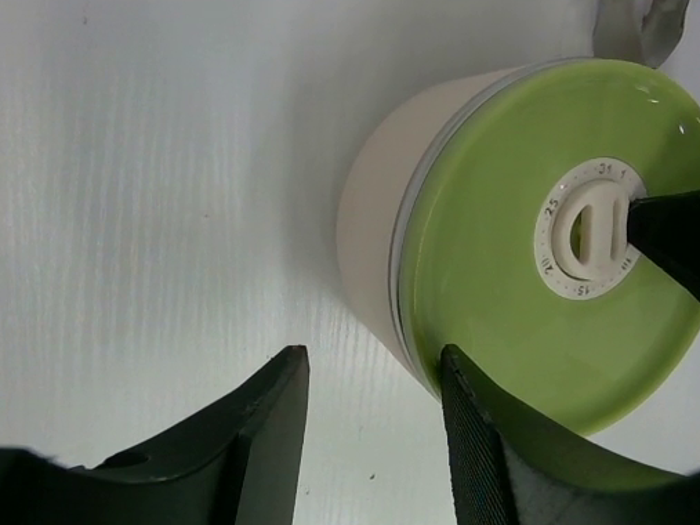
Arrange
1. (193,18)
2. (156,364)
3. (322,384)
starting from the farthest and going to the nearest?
(322,384) → (156,364) → (193,18)

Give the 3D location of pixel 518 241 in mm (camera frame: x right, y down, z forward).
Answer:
(47, -6, 149)

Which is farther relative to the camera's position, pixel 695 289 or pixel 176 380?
pixel 176 380

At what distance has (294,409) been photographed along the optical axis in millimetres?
129

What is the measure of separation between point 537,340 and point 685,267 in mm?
46

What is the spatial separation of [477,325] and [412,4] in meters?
0.116

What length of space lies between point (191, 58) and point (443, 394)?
0.128 m

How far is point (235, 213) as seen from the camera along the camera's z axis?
18.8 centimetres

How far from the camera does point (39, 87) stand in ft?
0.531

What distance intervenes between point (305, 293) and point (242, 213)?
1.50 inches

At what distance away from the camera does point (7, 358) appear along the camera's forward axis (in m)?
0.175

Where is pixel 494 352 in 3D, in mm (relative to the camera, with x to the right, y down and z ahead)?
(42, 26, 154)

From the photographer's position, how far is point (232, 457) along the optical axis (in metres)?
0.078

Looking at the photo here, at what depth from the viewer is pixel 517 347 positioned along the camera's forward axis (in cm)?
15.6

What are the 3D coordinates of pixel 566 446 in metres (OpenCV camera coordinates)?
(0.033, 0.028, 0.080)

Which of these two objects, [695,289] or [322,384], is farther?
[322,384]

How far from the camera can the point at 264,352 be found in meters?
0.203

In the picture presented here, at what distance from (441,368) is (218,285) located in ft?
0.286

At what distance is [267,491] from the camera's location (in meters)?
0.097

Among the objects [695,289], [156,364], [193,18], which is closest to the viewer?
[695,289]

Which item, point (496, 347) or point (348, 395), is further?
point (348, 395)

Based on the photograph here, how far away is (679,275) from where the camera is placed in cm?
15.3
